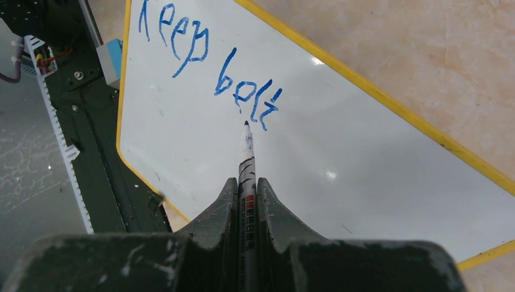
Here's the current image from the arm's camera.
**Question:** How big is the sideways gap from the hand to the yellow strip at x=122, y=89, and which way? Use centimeters.
**Answer:** 15.2 centimeters left.

**Question:** How big is the sideways gap from the hand to the marker, and which way? Use centimeters.
**Answer:** 0.2 centimeters left.

**Question:** How big is the sideways gap from the hand to the board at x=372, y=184, and which way? Use centimeters.
**Answer:** 8.9 centimeters right.

**Question:** Would the yellow strip at x=122, y=89 remain out ahead of the end effector after it moves 36 centimeters forward?
**Answer:** No.

**Question:** From the tips of the fingers, how far forward along the approach axis is the board? Use centimeters.
**Answer:** Around 2.5 centimeters.

